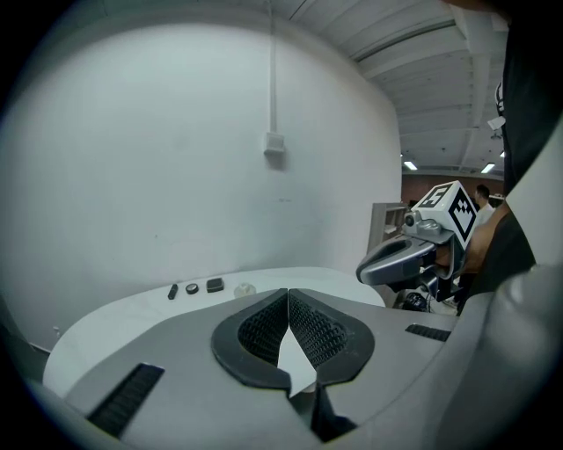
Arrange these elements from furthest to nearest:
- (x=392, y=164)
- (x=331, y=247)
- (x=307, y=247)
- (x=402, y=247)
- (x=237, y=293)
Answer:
(x=392, y=164)
(x=331, y=247)
(x=307, y=247)
(x=237, y=293)
(x=402, y=247)

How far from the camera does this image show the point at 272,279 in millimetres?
554

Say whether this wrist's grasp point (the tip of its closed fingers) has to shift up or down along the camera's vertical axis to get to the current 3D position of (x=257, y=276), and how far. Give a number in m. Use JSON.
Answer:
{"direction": "down", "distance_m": 0.180}

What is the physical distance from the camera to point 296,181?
66.9 cm

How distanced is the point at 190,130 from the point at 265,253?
645mm

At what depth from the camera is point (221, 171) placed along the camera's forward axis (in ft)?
1.618

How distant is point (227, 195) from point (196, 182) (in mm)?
135

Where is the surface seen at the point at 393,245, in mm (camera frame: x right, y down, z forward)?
(172, 33, 172)

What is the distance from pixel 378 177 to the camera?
111.7 centimetres

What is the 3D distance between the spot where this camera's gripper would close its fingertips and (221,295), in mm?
456

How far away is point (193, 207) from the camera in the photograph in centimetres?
46.6

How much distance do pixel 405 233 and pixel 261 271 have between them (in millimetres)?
575

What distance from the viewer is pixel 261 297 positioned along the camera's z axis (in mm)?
86

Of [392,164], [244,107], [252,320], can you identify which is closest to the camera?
[252,320]

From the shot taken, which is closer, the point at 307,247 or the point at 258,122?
the point at 258,122

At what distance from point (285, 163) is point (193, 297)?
70.6 centimetres

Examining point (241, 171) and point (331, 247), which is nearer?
point (241, 171)

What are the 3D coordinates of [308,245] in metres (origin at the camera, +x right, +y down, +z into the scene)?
(0.150, 0.128, 0.793)

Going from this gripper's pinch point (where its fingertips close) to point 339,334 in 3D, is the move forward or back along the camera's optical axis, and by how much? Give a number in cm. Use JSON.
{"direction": "back", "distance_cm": 5.9}

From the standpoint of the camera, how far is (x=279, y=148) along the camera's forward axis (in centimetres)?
54.7

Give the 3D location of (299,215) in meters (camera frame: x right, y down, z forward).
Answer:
(0.087, -0.049, 0.720)

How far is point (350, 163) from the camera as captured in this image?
33.89 inches

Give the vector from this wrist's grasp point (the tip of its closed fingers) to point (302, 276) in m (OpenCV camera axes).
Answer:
(0.075, 0.179, 0.461)

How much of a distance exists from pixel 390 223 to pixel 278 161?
1.340 meters

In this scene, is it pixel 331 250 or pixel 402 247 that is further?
pixel 331 250

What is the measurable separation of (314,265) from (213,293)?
63.1 cm

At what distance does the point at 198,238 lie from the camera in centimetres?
49.6
